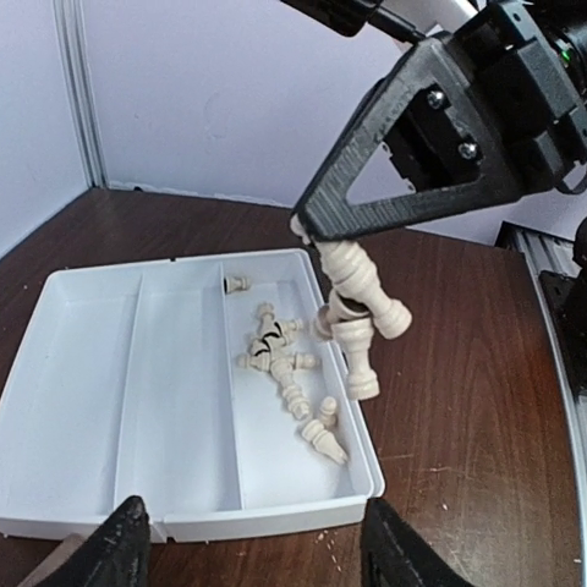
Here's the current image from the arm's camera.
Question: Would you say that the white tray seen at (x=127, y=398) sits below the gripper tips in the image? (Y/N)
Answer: N.

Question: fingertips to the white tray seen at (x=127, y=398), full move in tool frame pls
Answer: Left 10.3 cm, then down 11.1 cm, then forward 19.3 cm.

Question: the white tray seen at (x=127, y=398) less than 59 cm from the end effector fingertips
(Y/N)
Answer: Y.

